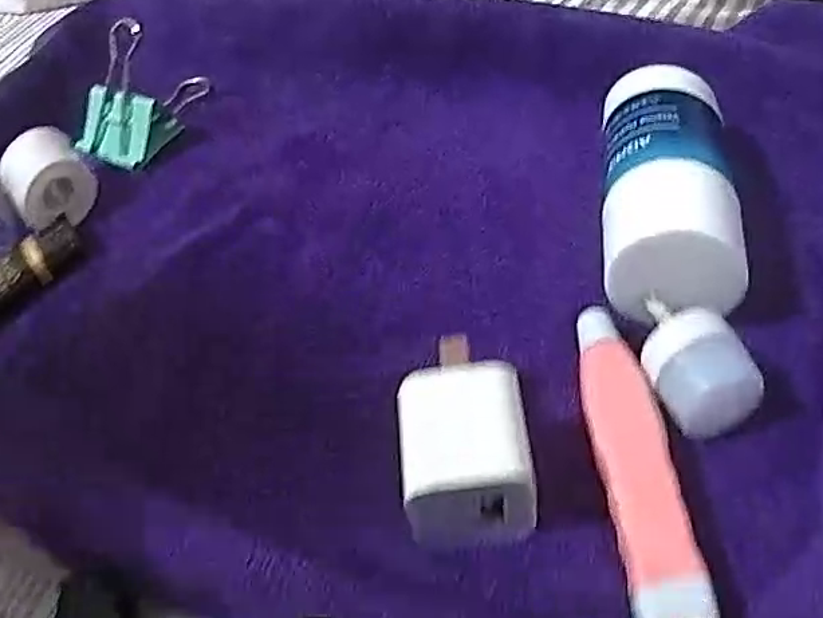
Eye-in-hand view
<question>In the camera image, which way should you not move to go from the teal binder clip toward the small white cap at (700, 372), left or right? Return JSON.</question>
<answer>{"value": "left"}</answer>
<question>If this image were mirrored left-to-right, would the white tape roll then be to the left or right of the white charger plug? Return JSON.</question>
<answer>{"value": "right"}</answer>
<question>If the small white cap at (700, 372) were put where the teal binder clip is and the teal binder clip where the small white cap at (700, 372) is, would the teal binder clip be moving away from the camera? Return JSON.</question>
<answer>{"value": "no"}</answer>
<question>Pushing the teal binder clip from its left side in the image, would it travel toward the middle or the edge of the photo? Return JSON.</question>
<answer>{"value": "the middle"}</answer>
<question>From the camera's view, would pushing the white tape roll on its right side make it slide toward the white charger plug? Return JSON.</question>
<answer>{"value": "no"}</answer>
